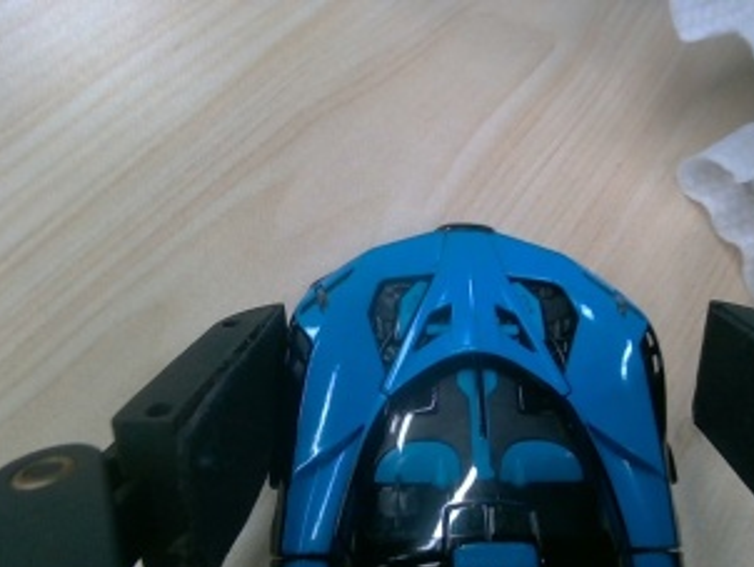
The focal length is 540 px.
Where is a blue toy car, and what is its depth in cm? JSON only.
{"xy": [473, 480], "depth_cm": 7.4}
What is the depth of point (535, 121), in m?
0.15
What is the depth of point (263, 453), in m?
0.08
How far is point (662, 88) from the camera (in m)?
0.15
